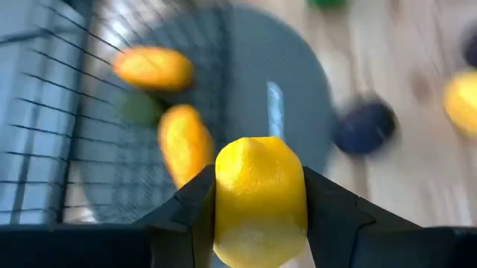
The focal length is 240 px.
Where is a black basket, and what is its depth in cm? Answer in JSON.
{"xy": [85, 175], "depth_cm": 35.4}
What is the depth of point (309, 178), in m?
0.092
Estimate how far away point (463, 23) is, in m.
0.274
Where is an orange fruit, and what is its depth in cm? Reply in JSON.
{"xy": [186, 142], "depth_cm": 27.0}
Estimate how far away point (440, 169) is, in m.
0.249
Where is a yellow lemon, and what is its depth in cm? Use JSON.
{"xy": [261, 193], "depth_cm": 8.6}
